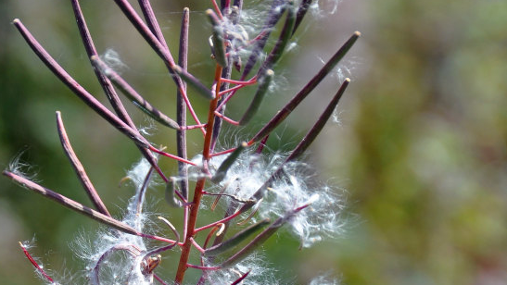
[request] The surface at (321, 220) or the elongated seed capsule at pixel (258, 95), farther from camera?
[reply] the surface at (321, 220)
[request] depth of the red stem
[reply] approximately 40.3 cm
[request] Depth to the surface at (316, 217), please.
[reply] approximately 43.6 cm
[request] how far apart the elongated seed capsule at pixel (258, 95) and the red stem at pixel (198, 186)
[reply] approximately 4.4 cm
